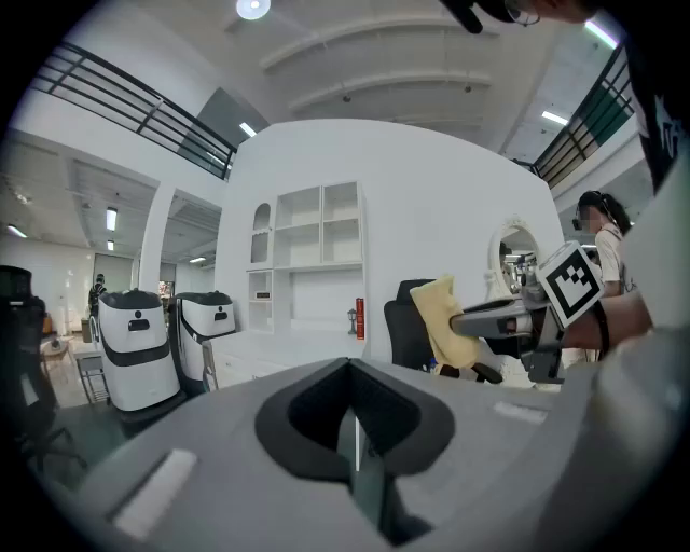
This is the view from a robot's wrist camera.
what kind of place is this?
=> It's a large indoor space with white walls and an upper level behind black railings.
does the point at [410, 221] sit closer to the lens than the white built-in shelf at [312, 253] does
Answer in JSON.
=> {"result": true}
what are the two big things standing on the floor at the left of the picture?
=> They look like white and black wheeled service robots.
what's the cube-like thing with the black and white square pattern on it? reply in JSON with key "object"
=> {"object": "fiducial marker cube"}
am i right that the pale yellow cloth at [442, 320] is further from camera than the point at [286, 130]
Answer in JSON.
=> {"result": false}
How far away does the spot at [359, 318] sit from the point where this was shot in feet? Answer in JSON.
=> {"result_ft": 3}
